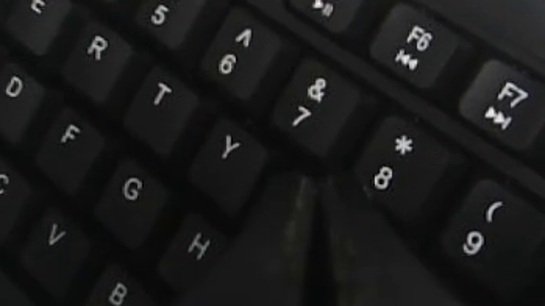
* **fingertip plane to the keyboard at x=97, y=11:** 6.0 centimeters
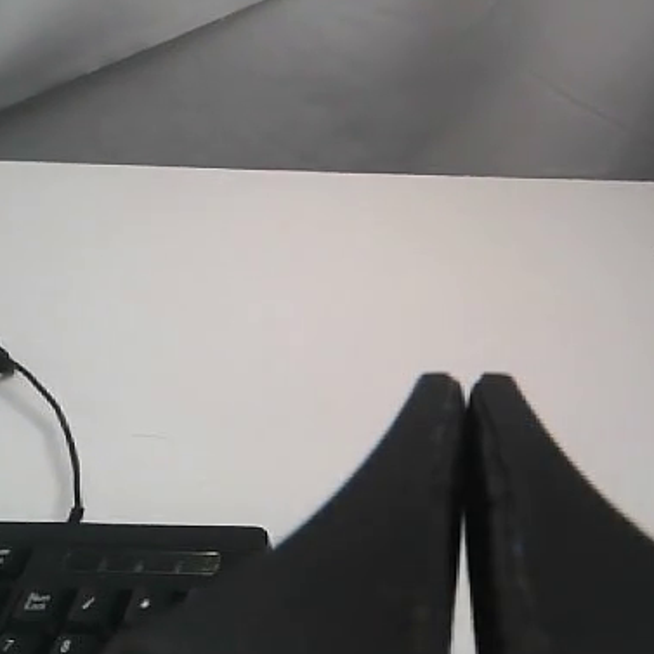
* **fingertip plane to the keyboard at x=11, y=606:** 14.1 centimeters
